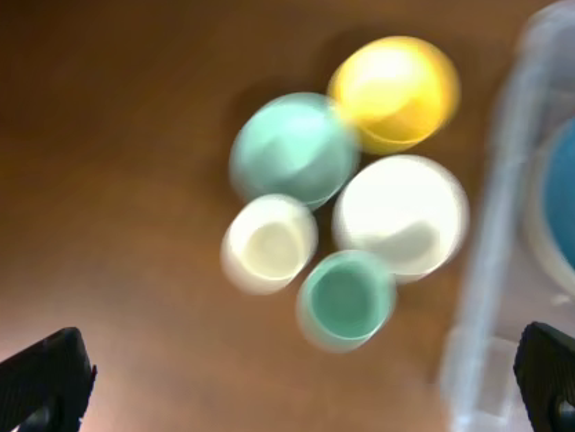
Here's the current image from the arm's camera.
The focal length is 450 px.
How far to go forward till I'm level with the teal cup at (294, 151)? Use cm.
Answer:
40.7 cm
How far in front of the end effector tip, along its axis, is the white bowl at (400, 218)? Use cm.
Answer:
35.3 cm
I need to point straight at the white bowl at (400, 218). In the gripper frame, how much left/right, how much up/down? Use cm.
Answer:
Right by 9.9 cm, down by 16.8 cm
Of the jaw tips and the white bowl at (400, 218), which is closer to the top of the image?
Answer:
The white bowl at (400, 218)
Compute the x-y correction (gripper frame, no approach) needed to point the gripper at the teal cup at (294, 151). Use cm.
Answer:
Left by 1.7 cm, down by 11.1 cm
